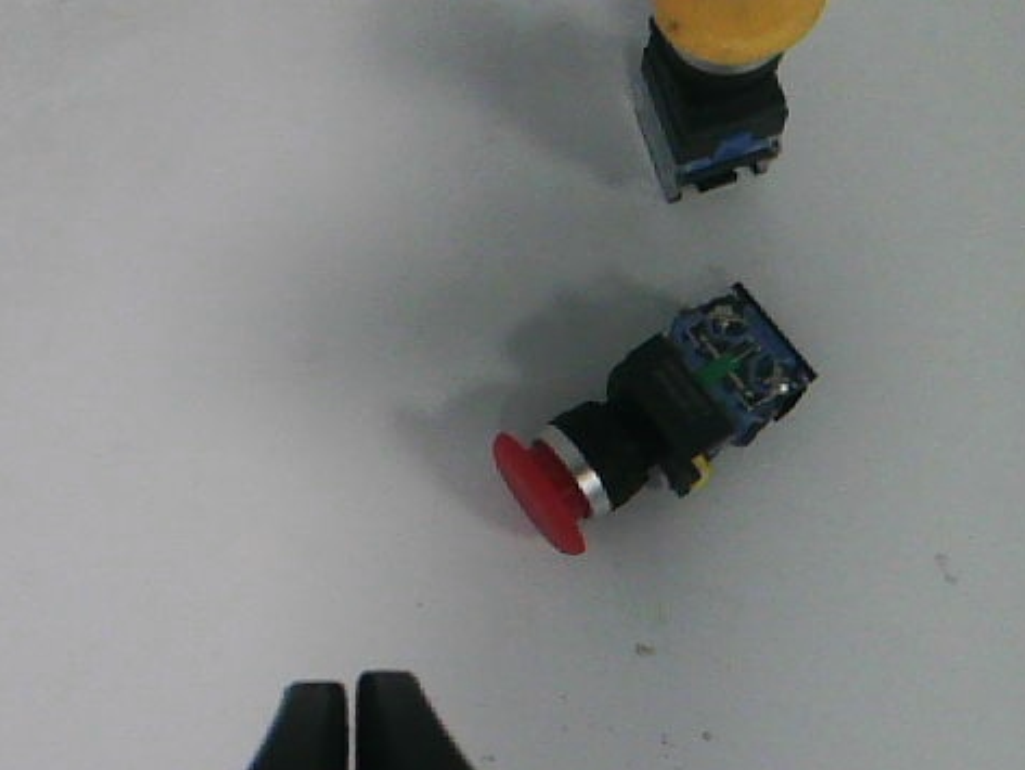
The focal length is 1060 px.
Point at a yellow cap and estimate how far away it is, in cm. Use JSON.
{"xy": [722, 29], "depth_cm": 24.8}
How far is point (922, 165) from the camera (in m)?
0.311
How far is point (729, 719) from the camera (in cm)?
29.1
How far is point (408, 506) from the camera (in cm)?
31.7
